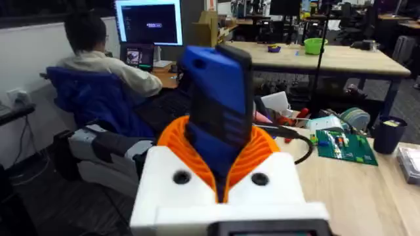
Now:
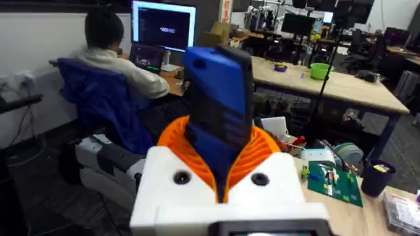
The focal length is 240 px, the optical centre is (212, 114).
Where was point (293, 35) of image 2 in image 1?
[282, 17]
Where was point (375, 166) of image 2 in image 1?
[385, 122]
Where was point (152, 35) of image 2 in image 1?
[139, 32]
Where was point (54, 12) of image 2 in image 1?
[36, 24]
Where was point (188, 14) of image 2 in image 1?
[172, 5]
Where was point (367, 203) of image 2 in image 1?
[382, 161]
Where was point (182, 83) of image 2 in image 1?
[176, 76]
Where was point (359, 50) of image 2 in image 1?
[351, 22]
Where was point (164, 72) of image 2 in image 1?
[156, 68]
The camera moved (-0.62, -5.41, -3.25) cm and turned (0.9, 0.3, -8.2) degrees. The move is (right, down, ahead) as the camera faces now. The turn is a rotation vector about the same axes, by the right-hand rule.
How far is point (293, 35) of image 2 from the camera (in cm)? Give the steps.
Match in image 1: (282, 17)
Lens distortion: small
Without the rotation = (282, 17) rotated by (-0.9, -0.3, 8.2) degrees = (293, 32)
Disparity in y = 32 - 35 = -3 px, too small to triangulate
Depth ≈ 492.4 cm
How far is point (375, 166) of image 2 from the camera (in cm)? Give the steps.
Match in image 1: (385, 122)
Lens distortion: small
Without the rotation = (385, 122) rotated by (-0.9, -0.3, 8.2) degrees = (380, 150)
Disparity in y = 150 - 166 = -16 px
Pixels from centre = 150 - 114 = 36 px
Depth = (focal length × move down - pixels from centre × move ahead) / disparity = (240 × (-5.41) - 36 × (-3.25)) / (-16) = (-1298.4 - (-117)) / (-16) = -1181.4 / (-16) = 73.8 cm
